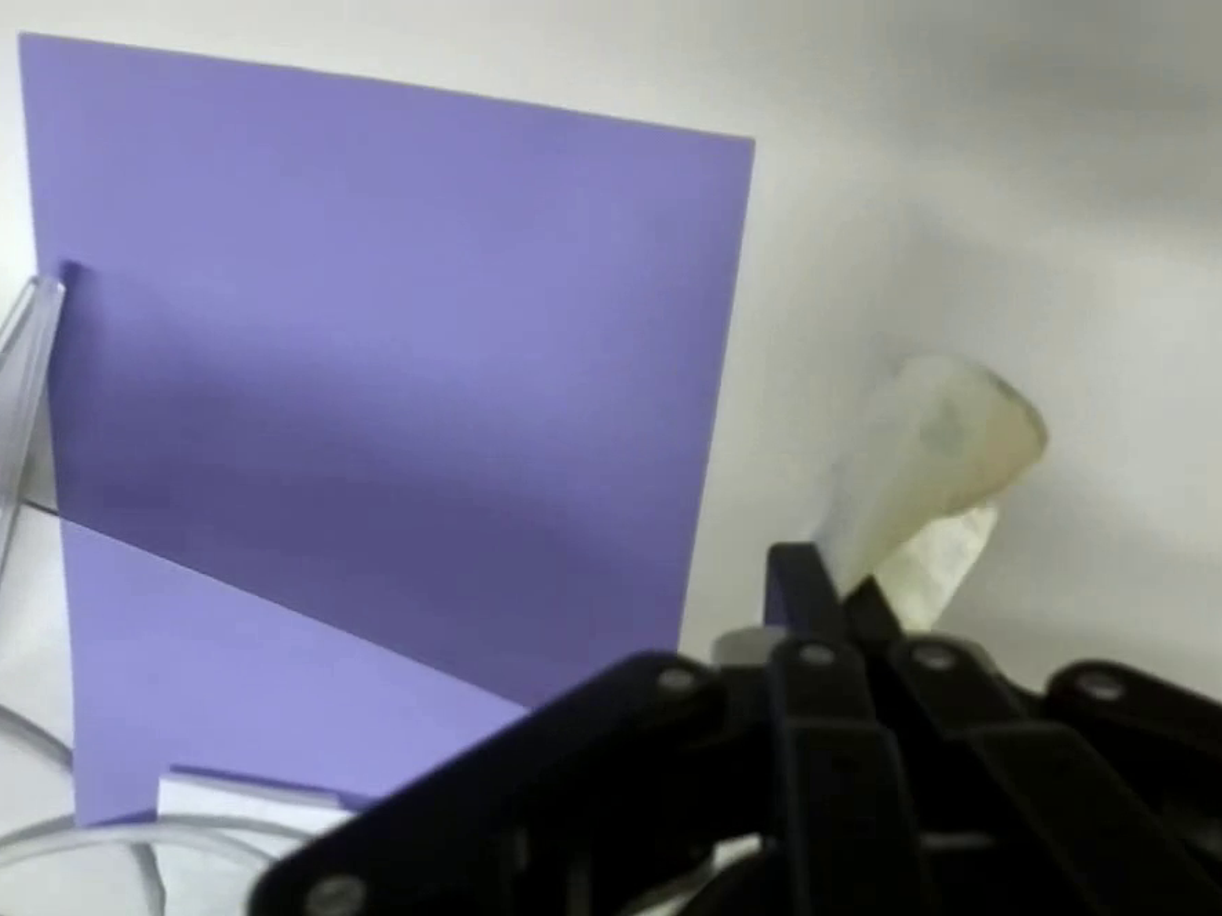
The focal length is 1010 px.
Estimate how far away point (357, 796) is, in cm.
46.2
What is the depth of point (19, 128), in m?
0.36
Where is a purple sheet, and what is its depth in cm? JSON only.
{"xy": [396, 319], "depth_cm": 38.7}
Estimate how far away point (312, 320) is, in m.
0.39
